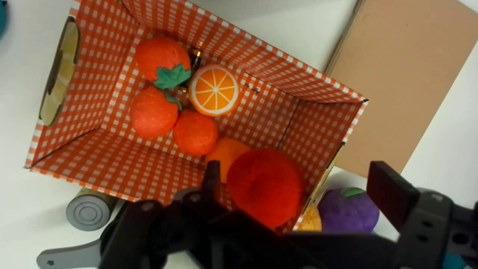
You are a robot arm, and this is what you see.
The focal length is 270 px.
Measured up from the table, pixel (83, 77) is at 7 cm.
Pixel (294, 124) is 2 cm above the table.
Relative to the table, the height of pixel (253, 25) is 0 cm.
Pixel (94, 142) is 4 cm above the table.
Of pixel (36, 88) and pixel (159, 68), pixel (159, 68) is higher.
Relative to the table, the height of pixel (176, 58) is 6 cm.
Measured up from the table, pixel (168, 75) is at 5 cm.
